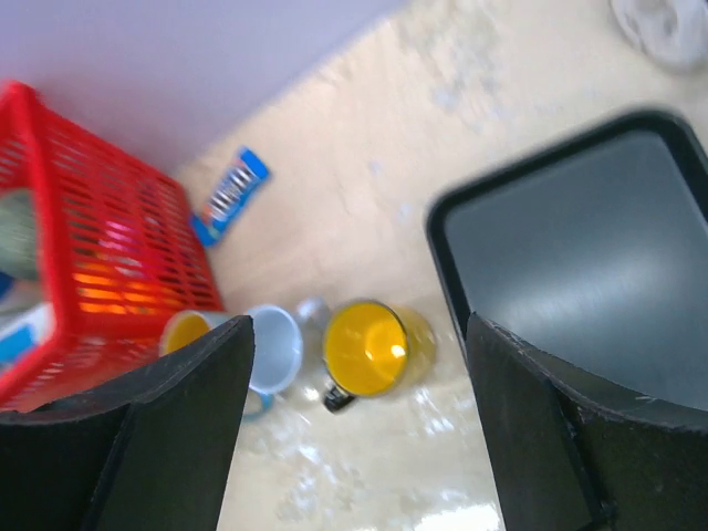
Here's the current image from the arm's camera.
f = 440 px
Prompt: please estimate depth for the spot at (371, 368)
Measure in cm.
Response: 46.9 centimeters

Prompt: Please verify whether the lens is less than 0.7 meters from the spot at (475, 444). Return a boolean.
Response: true

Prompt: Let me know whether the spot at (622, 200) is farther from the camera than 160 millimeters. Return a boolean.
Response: true

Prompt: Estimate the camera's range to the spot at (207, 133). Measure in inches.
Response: 24.9 inches

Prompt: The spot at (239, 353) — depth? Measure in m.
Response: 0.130 meters

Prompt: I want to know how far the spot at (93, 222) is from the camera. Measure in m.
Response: 0.455 meters

